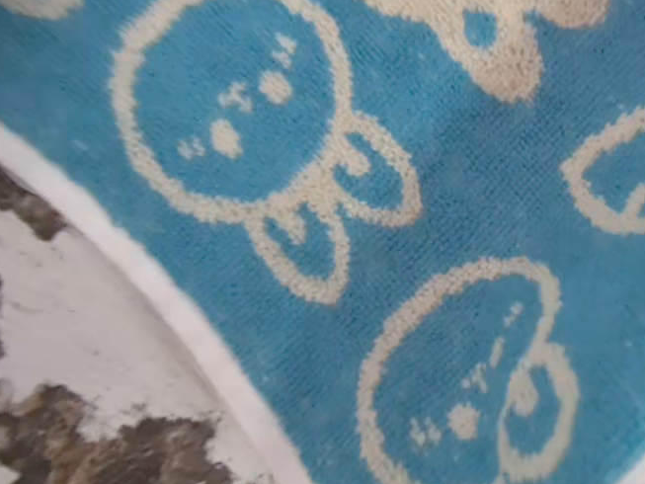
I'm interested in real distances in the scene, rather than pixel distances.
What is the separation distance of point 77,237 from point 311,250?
0.170 ft

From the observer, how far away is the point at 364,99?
0.15 metres

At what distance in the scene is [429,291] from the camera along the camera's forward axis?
145mm

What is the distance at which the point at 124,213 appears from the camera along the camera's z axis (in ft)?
0.55

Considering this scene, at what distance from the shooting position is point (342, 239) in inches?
6.09

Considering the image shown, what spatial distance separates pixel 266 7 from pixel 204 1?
12 millimetres

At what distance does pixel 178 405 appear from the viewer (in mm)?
176

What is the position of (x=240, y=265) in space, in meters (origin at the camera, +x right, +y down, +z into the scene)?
(-0.016, 0.005, 0.163)

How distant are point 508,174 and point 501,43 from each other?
27mm

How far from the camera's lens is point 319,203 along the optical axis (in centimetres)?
15.5

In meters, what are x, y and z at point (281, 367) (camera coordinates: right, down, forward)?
(-0.008, 0.027, 0.164)

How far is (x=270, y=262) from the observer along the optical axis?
0.16 meters

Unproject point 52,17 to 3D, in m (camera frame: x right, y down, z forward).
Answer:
(-0.051, -0.043, 0.164)

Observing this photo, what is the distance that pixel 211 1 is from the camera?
6.12 inches

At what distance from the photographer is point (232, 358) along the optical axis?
0.551 ft
